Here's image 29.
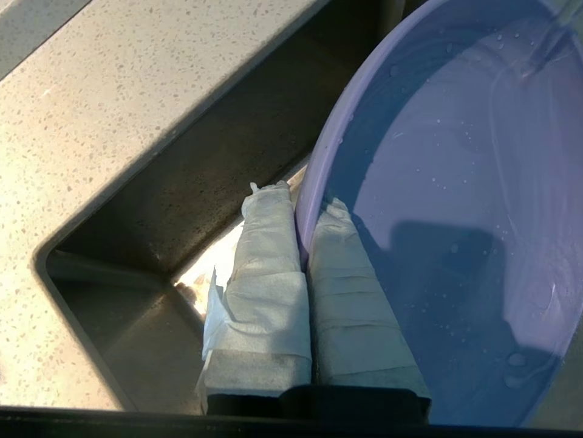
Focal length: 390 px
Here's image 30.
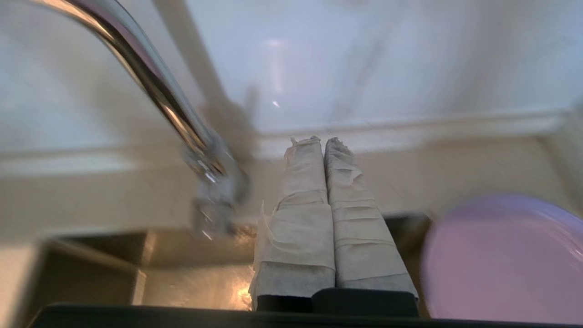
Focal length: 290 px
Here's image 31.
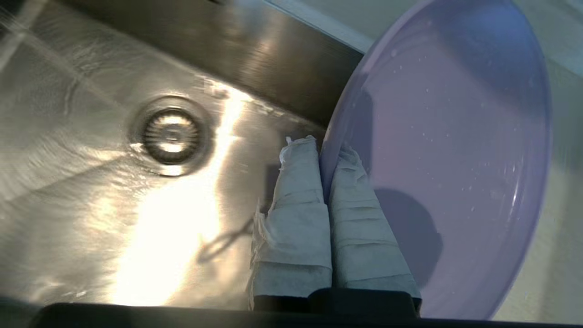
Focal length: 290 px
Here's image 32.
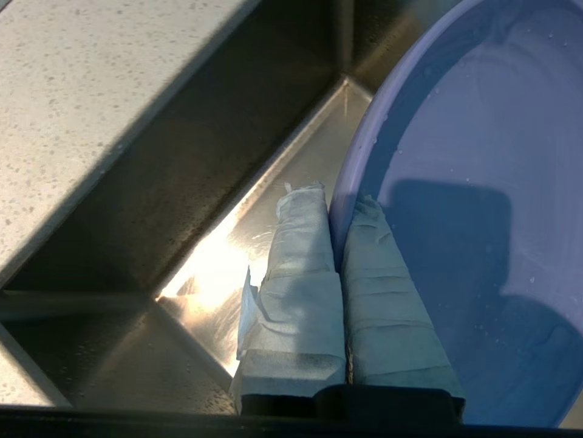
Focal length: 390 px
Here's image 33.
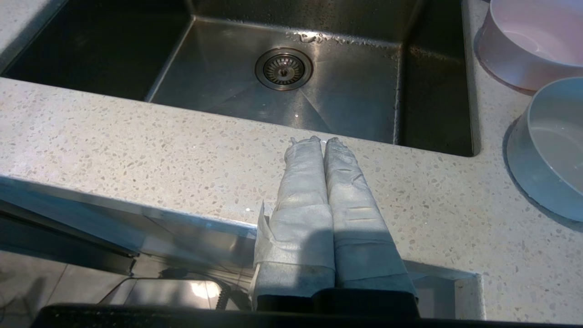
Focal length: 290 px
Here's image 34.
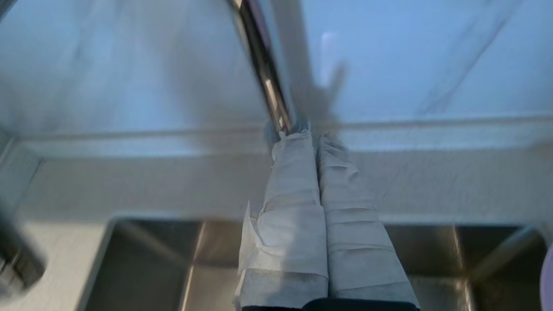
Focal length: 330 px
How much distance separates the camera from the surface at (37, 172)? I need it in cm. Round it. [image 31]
Around 36 centimeters

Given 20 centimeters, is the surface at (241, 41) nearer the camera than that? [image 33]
No

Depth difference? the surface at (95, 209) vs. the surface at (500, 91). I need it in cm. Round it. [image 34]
Around 12 centimeters

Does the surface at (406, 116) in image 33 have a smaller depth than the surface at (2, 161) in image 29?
No

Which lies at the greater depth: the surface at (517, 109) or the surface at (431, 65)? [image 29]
The surface at (517, 109)

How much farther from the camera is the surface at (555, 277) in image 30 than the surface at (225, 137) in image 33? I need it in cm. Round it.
5 centimeters

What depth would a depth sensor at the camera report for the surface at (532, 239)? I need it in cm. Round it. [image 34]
Around 33 centimeters

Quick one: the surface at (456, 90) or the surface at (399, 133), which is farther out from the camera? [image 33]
The surface at (399, 133)

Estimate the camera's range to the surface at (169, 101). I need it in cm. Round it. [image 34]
Around 35 centimeters

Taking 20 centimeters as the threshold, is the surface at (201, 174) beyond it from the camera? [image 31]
Yes

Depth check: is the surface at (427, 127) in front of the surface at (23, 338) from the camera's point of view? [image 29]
Yes

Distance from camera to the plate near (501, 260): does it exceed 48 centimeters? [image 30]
No

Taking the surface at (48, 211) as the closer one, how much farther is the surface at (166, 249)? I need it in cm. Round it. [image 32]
Around 14 centimeters

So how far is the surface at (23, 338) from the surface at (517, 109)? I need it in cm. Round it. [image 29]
Around 33 centimeters

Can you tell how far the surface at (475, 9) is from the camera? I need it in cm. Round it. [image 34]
Around 24 centimeters

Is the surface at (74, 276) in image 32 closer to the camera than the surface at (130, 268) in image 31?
Yes

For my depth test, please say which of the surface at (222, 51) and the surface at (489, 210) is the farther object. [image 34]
The surface at (489, 210)

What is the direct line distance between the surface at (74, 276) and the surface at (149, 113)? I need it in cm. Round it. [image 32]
Around 15 centimeters

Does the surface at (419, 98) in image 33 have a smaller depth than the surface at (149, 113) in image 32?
No

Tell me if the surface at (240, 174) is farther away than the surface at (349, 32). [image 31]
Yes

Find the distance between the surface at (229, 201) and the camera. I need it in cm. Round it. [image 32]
Around 45 centimeters

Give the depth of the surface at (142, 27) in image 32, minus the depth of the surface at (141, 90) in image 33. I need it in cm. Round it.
-24 centimeters

